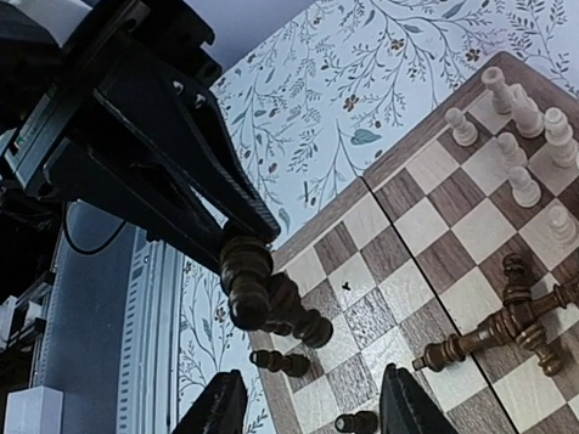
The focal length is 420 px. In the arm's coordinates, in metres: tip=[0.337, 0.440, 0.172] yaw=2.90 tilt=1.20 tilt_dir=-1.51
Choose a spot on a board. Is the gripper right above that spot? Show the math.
Board: at (398, 258)
Spot straight below the gripper: (474, 402)
Gap right in the image ~ -0.033 m
Gap up in the image ~ 0.096 m
Image right, in the arm's axes = (cos(yaw), sin(yaw)) = (cos(2.90), sin(2.90)) = (-0.971, 0.239)
Image up, in the arm's axes = (-sin(yaw), cos(yaw)) = (-0.239, -0.971)
Move = gap right * image right + gap up * image up = -0.033 * (-0.971, 0.239) + 0.096 * (-0.239, -0.971) = (0.009, -0.101) m
Goal = tip + move = (0.337, 0.440) + (0.009, -0.101) = (0.346, 0.339) m
Distance to move = sqrt(0.009**2 + (-0.101)**2) = 0.101 m
Lined up (within 0.02 m)? 0.101 >= 0.02, so no
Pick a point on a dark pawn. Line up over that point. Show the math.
Dark pawn: at (293, 364)
Spot straight below the gripper: (474, 402)
Gap right in the image ~ -0.112 m
Gap up in the image ~ 0.040 m
Image right, in the arm's axes = (cos(yaw), sin(yaw)) = (cos(2.90), sin(2.90)) = (-0.971, 0.239)
Image up, in the arm's axes = (-sin(yaw), cos(yaw)) = (-0.239, -0.971)
Move = gap right * image right + gap up * image up = -0.112 * (-0.971, 0.239) + 0.040 * (-0.239, -0.971) = (0.099, -0.066) m
Goal = tip + move = (0.337, 0.440) + (0.099, -0.066) = (0.436, 0.374) m
Distance to move = sqrt(0.099**2 + (-0.066)**2) = 0.119 m
Lined up to begin with (within 0.02 m)? 0.119 >= 0.02, so no
